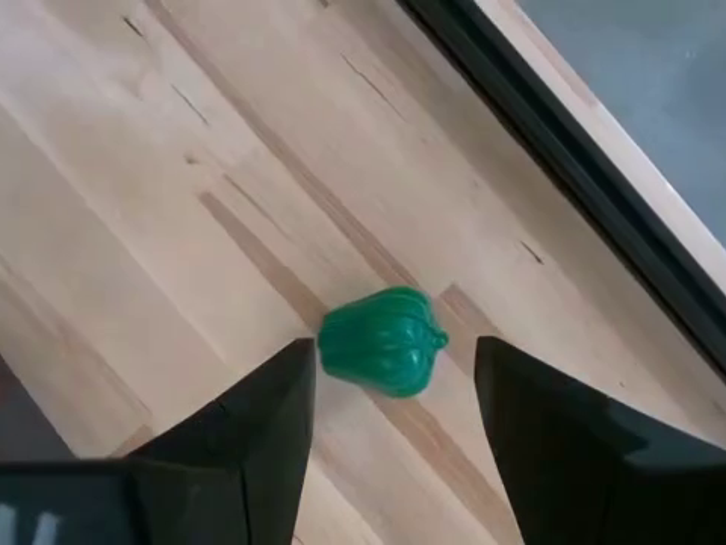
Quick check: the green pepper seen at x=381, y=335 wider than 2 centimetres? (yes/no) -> Yes
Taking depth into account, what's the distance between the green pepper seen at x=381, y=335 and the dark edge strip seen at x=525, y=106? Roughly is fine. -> 13 centimetres
